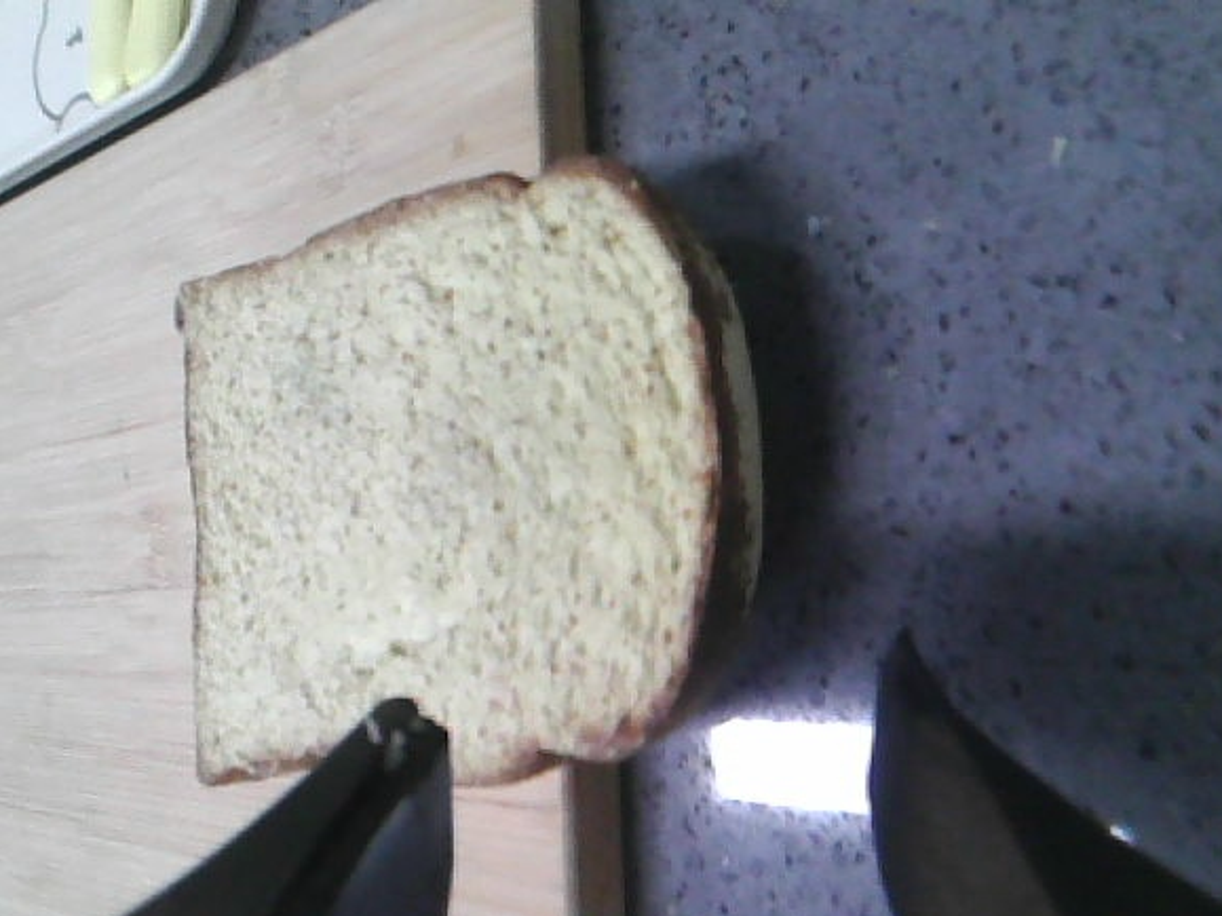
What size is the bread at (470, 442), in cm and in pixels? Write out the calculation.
Real span ≈ 11.3 cm
Endpoints: (458, 184), (486, 780)
Span in pixels = √((486 - 458)² + (780 - 184)²) = 597 px
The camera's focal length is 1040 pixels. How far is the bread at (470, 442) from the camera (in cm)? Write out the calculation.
Distance from the camera = focal length · real span / span in pixels = 1040 · 11.3 / 597 = 19.7 cm
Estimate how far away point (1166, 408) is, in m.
0.156
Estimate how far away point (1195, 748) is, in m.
0.151
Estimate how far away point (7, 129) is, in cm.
37.6
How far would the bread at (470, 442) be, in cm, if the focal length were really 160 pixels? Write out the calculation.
Distance from the camera = focal length · real span / span in pixels = 160 · 11.3 / 597 = 3.0 cm
